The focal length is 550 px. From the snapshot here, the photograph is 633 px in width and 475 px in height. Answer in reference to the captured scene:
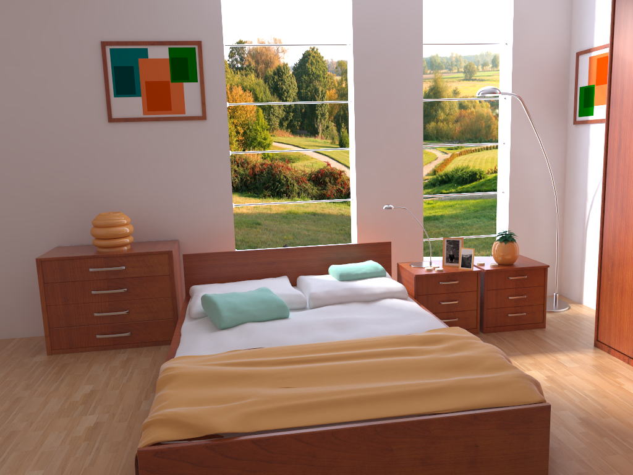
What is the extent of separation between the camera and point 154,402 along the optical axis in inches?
81.9

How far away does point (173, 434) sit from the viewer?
5.99 ft

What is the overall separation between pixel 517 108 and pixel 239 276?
2.40m

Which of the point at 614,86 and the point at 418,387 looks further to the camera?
the point at 614,86

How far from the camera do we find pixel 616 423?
2385mm

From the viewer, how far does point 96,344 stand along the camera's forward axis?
3475 mm

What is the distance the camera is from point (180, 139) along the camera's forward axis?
3.75 metres

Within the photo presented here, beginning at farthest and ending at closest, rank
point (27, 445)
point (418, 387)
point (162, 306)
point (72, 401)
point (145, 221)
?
1. point (145, 221)
2. point (162, 306)
3. point (72, 401)
4. point (27, 445)
5. point (418, 387)

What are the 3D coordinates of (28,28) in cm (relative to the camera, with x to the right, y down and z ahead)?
(-184, -133, 350)

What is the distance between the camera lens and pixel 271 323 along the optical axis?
288 cm

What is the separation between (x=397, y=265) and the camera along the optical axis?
3.76 metres

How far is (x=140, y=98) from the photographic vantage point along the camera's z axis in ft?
12.0

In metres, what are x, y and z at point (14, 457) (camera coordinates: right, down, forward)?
(-1.25, 0.92, 2.28)

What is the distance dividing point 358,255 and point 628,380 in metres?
1.76

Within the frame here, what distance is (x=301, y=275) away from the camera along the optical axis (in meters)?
3.77

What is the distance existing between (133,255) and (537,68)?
3163 millimetres

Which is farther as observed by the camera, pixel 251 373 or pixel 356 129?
pixel 356 129

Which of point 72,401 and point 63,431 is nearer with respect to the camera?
point 63,431

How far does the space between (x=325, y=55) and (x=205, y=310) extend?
3.74 metres

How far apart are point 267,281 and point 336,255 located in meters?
0.56

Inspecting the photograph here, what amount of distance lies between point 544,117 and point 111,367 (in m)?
3.48

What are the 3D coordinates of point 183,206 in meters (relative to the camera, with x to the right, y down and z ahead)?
(-0.93, -0.22, 3.82)

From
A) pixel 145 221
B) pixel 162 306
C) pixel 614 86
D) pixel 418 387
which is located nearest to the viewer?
pixel 418 387
